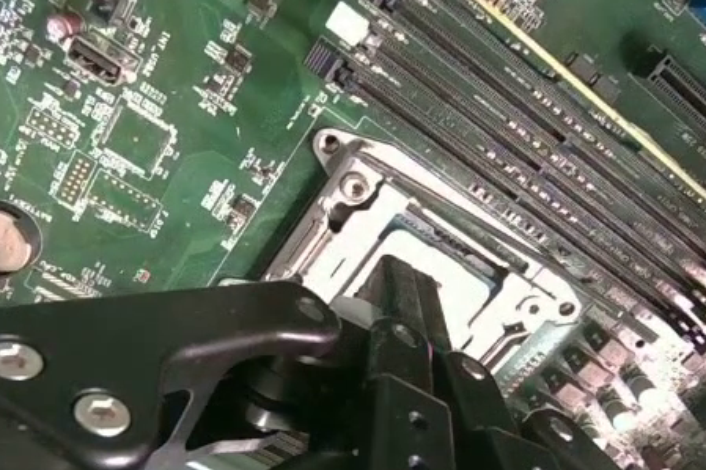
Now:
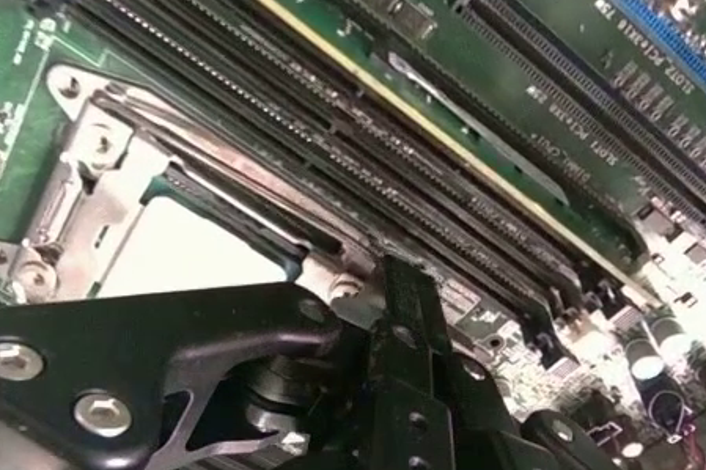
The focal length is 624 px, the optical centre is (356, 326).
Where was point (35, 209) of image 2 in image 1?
[280, 248]
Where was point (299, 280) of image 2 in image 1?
[498, 297]
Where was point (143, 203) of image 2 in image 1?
[381, 237]
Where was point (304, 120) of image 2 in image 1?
[519, 164]
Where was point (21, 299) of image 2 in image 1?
hidden
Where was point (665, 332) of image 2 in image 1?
out of view
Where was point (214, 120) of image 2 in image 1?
[445, 167]
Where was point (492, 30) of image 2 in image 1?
[673, 92]
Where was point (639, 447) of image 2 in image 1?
out of view
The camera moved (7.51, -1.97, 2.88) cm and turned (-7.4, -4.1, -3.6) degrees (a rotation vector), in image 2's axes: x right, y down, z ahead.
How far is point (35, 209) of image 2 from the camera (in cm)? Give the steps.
Match in image 1: (280, 248)
Lens distortion: small
Corrected for the turn = (280, 248) rotated by (7.4, 4.1, 3.6) degrees = (331, 162)
Shift in x = 331 - 35 = 296 px
Pixels from centre = 331 - 356 = -25 px
Depth = (focal length * move right - pixels from centre * move ahead) / shift = (624 * 7.51 - (-25) * 2.88) / 296 = (4686.24 - (-72)) / 296 = 4758.24 / 296 = 16.1 cm
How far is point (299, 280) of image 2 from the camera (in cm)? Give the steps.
Match in image 1: (498, 297)
Lens distortion: small
Corrected for the turn = (498, 297) rotated by (7.4, 4.1, 3.6) degrees = (552, 225)
Shift in x = 552 - 299 = 253 px
Pixels from centre = 552 - 356 = 196 px
Depth = (focal length * move right - pixels from centre * move ahead) / shift = (624 * 7.51 - 196 * 2.88) / 253 = (4686.24 - 564.48) / 253 = 4121.76 / 253 = 16.3 cm
